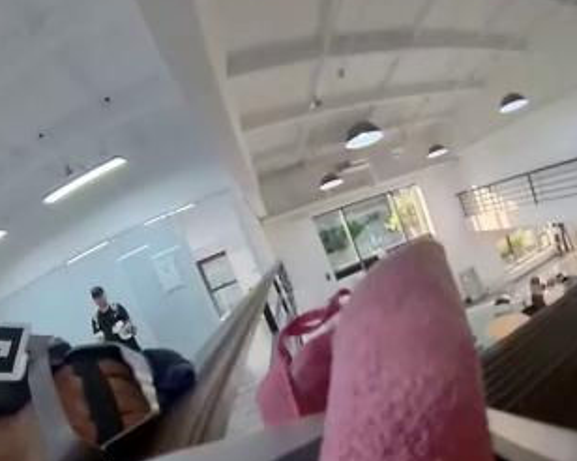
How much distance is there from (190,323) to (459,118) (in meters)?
7.565

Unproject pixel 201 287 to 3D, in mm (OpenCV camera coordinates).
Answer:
(-1318, 820, 4370)

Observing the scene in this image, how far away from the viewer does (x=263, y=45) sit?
11.368 ft

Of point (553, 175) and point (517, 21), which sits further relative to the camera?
point (553, 175)

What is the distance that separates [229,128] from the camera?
215.9 centimetres

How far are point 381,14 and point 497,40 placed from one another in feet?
8.472

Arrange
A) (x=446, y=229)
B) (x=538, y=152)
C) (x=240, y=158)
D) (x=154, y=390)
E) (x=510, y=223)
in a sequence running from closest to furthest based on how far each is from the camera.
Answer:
(x=154, y=390) → (x=240, y=158) → (x=538, y=152) → (x=510, y=223) → (x=446, y=229)

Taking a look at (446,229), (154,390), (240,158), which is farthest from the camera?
(446,229)

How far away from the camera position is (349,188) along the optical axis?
741.2 centimetres

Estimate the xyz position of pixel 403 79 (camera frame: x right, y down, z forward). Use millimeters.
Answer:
(1996, -2990, 4860)

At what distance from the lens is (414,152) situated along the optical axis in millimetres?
7121

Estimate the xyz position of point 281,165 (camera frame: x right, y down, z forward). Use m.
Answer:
(-0.197, -1.621, 7.358)

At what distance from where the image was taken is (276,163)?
709.4 cm

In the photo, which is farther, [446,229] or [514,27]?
[446,229]

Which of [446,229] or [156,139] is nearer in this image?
[156,139]

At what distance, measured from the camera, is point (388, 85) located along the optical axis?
496.9cm

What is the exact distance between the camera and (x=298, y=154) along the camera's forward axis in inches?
275.68

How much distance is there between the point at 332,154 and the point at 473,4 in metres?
4.892

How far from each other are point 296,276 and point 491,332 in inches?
193.36

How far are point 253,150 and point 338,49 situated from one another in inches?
118.01

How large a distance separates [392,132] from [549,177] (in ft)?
13.369

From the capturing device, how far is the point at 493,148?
225.95 inches

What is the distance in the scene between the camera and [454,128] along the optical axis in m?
6.632
